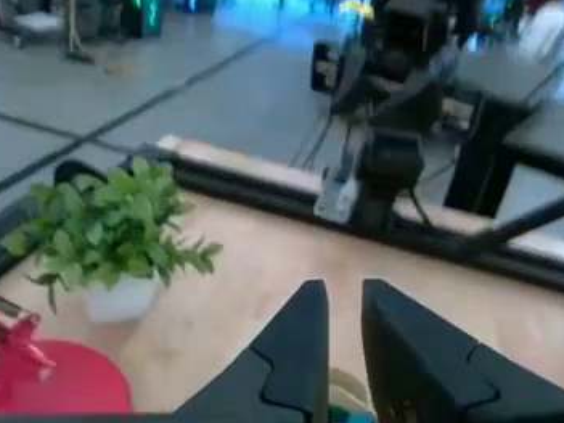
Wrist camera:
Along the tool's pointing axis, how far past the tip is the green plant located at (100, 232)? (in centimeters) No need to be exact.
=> 29 cm.
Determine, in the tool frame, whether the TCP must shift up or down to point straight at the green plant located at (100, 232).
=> Down.
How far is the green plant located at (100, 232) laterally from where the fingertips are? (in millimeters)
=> Left by 167 mm.
